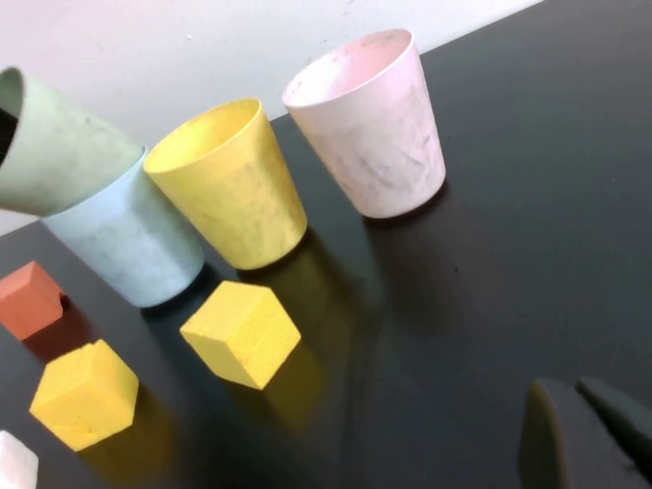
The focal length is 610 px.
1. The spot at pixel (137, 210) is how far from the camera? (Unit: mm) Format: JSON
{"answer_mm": 319}
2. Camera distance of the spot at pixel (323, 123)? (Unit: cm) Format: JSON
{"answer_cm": 28.4}
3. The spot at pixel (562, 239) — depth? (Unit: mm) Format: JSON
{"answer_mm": 254}
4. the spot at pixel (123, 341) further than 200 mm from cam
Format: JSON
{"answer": true}
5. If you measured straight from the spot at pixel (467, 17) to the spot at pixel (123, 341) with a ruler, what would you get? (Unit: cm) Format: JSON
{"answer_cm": 35.4}
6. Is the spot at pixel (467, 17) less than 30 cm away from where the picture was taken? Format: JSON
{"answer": false}
